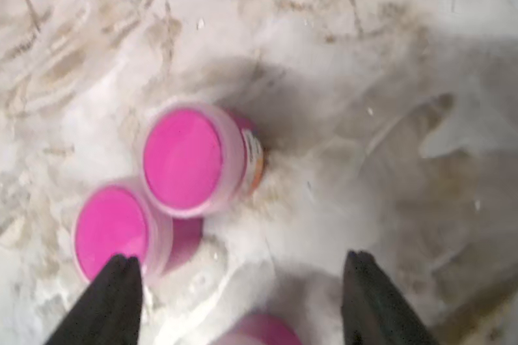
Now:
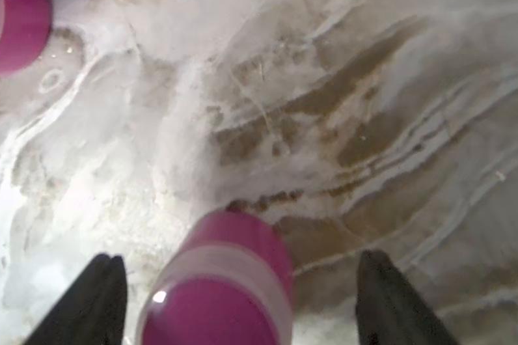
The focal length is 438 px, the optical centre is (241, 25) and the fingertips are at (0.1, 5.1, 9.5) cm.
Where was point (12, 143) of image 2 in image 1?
[167, 336]
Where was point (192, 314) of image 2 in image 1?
out of view
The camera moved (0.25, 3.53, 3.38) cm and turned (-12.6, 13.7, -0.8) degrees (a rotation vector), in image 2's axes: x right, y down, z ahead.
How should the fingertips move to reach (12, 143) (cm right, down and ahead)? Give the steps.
Same point in image 1: (167, 336)
Lens distortion: small, but non-square pixels can throw off triangulation
Depth ≈ 13.6 cm
Right of the camera ≈ -7.1 cm
Down from the camera ≈ 3.4 cm
Offset = (right, down, depth) - fingertips = (-7.1, 3.4, 13.6) - (0.1, 5.1, 9.5) = (-7.2, -1.7, 4.1) cm
Would closing now pinch that exact spot? no
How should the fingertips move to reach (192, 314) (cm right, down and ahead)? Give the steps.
Same point in image 1: out of view, so can't triangulate
Depth ≈ 8.5 cm
Right of the camera ≈ -1.0 cm
Down from the camera ≈ 5.2 cm
Offset = (right, down, depth) - fingertips = (-1.0, 5.2, 8.5) - (0.1, 5.1, 9.5) = (-1.1, 0.1, -1.0) cm
Would closing now pinch that exact spot? yes
